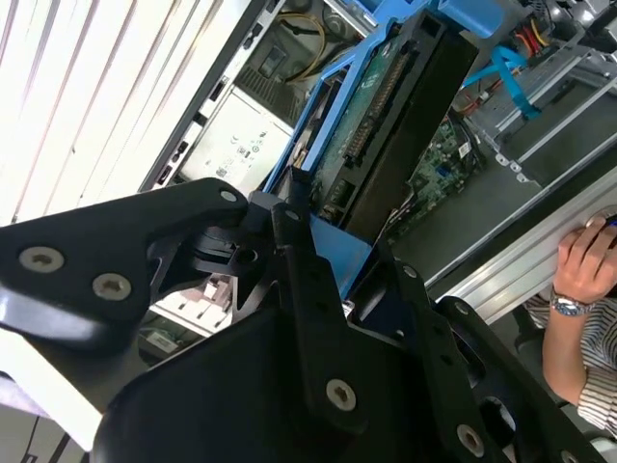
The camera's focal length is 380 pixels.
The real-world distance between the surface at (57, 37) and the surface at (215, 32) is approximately 30 cm.
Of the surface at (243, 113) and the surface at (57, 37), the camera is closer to the surface at (243, 113).
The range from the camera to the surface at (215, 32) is 32 cm.
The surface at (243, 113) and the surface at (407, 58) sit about 27 cm from each other.
